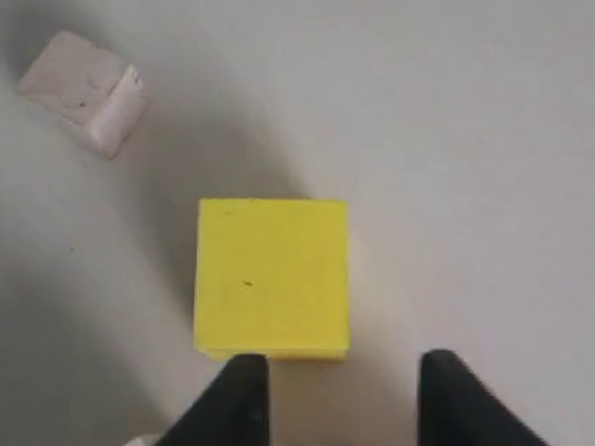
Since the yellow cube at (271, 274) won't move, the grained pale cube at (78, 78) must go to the right in the image to meet it.
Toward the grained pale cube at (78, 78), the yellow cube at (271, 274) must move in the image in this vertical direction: up.
